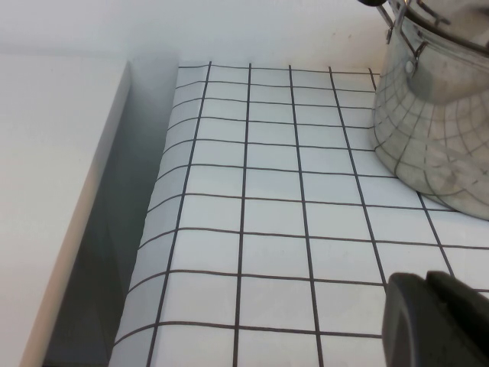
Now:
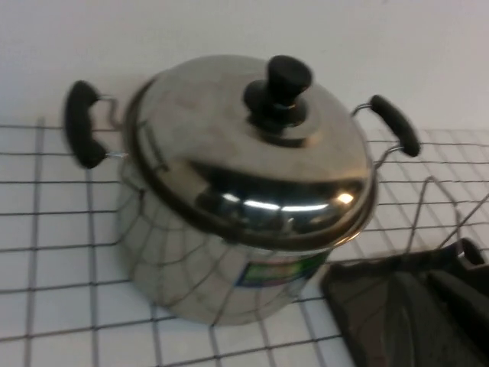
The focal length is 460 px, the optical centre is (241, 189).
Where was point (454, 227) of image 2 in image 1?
out of view
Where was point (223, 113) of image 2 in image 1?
out of view
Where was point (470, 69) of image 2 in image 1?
out of view
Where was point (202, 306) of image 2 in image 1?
[485, 192]
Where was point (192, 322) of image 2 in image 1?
[468, 216]
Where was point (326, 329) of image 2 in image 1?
out of view
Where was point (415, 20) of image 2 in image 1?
out of view
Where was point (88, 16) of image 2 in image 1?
out of view
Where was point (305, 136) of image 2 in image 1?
out of view
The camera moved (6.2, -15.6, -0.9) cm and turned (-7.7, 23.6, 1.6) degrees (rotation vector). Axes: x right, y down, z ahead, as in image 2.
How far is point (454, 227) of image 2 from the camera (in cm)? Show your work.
Same point in image 1: out of view, so can't triangulate
Estimated depth ~ 62.4 cm
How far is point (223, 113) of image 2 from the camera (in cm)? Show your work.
Same point in image 1: out of view, so can't triangulate
Estimated depth ~ 35.3 cm
